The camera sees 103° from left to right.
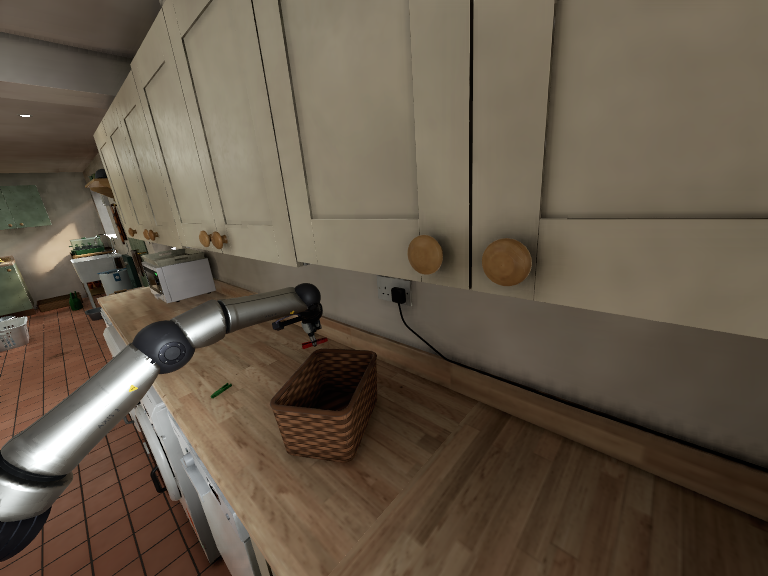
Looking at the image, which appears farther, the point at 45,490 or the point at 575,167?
the point at 45,490

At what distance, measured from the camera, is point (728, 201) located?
10.55 inches

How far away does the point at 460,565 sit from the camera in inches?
20.17

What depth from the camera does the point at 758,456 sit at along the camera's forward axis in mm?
532

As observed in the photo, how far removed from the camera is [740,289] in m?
0.274

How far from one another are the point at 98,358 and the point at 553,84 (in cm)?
466.5

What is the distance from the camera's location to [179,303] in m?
2.048

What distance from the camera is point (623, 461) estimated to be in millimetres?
667

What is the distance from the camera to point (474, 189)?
41.3 centimetres

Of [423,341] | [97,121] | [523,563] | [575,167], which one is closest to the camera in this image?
[575,167]

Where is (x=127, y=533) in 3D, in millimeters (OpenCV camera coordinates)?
(-1277, 1223, 1519)

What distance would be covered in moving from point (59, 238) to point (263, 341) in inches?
273.57

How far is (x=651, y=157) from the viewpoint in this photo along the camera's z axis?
0.961ft

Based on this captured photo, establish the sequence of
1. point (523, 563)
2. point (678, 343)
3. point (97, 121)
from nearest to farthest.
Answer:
point (523, 563), point (678, 343), point (97, 121)

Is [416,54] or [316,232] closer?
[416,54]

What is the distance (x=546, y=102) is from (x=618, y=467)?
0.749 m

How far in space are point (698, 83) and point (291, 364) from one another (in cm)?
120.5

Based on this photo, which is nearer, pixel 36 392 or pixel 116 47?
pixel 116 47

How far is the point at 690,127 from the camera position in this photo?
0.888ft

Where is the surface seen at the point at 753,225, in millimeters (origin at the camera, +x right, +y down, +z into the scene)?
(313, -53, 258)

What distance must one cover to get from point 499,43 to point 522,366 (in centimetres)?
68.8

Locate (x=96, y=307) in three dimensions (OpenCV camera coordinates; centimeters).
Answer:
(-498.0, 33.8, 528.2)

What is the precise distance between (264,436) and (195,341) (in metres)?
0.433
